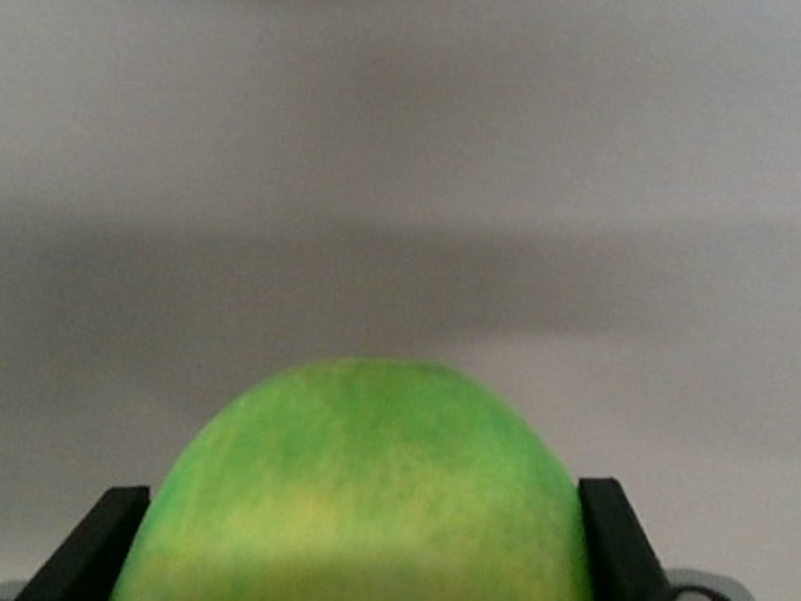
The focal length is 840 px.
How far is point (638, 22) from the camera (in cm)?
19.5
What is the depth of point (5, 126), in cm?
22.1
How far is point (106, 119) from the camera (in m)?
0.22
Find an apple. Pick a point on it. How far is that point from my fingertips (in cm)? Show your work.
Where the fingertips would meet: at (363, 505), depth ≈ 16.4 cm
Apple: at (362, 543), depth ≈ 11.2 cm
Ahead = object depth - fingertip depth = 11.2 - 16.4 = -5.2 cm
Right of the fingertips ≈ 0.3 cm
Down from the fingertips ≈ -1.3 cm
Distance = √(ahead² + right² + down²) = √((-5.2)² + 0.3² + (-1.3)²) = 5.4 cm
